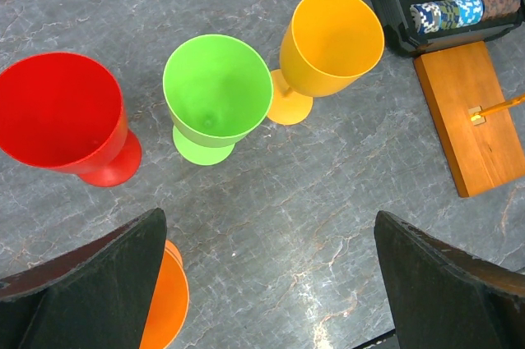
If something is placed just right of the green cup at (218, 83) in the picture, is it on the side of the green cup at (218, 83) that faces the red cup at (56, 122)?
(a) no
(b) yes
a
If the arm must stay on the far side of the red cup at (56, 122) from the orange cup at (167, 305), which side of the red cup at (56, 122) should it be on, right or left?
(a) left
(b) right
a
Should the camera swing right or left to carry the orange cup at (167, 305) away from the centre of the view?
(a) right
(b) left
a
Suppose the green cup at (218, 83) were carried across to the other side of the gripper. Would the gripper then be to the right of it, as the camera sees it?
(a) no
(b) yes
a
